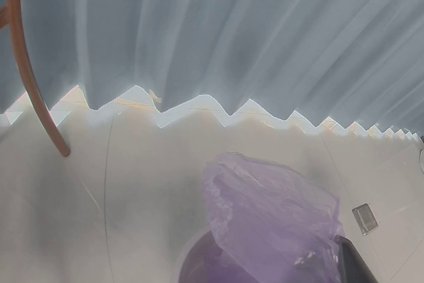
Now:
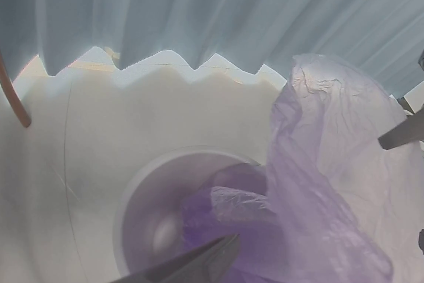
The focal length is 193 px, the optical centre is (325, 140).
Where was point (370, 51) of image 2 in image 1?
[396, 96]
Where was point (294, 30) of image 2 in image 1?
[324, 80]
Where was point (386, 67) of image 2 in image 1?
[411, 110]
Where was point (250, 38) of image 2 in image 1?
[283, 88]
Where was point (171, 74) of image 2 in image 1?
[207, 117]
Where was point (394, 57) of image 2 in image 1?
[419, 101]
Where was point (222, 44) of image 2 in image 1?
[256, 91]
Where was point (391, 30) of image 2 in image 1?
[416, 77]
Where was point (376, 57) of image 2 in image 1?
[400, 101]
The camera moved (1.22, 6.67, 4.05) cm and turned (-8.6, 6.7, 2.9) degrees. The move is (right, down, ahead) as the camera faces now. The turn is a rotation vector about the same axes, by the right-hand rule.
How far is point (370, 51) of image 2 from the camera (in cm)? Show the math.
Same point in image 1: (396, 96)
Lens distortion: too large to triangulate
Estimated depth ≈ 95.2 cm
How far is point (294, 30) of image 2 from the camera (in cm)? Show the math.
Same point in image 1: (324, 80)
Lens distortion: too large to triangulate
Estimated depth ≈ 65.1 cm
